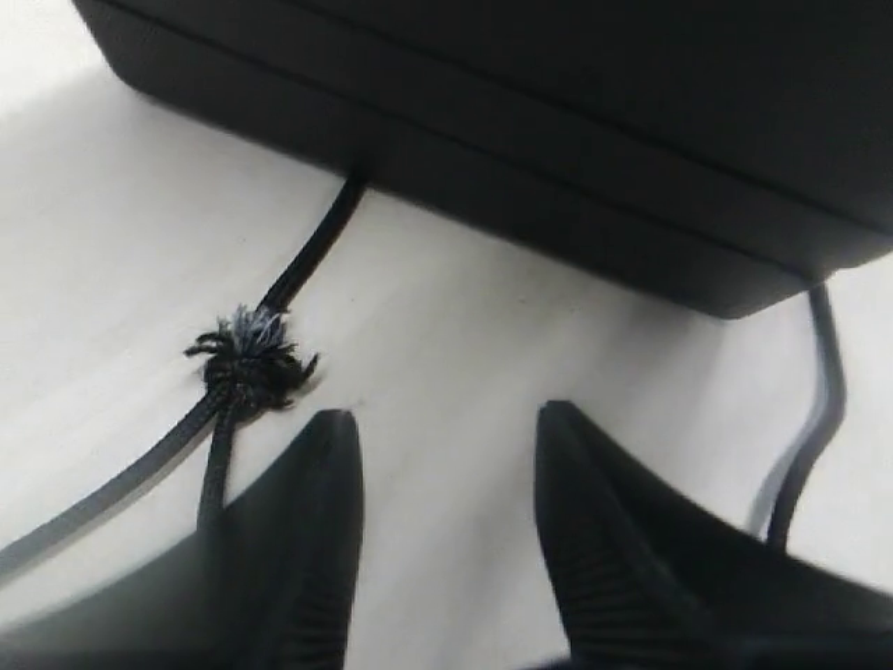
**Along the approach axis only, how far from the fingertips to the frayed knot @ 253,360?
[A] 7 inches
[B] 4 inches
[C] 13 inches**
B

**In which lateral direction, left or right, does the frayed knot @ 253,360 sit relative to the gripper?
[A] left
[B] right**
A

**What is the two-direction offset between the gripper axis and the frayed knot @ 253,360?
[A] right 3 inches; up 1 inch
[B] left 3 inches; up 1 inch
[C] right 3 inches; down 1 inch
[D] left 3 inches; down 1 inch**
D

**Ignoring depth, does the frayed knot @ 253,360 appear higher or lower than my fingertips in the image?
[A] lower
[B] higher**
B

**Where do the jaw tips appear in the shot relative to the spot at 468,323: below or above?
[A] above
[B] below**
B

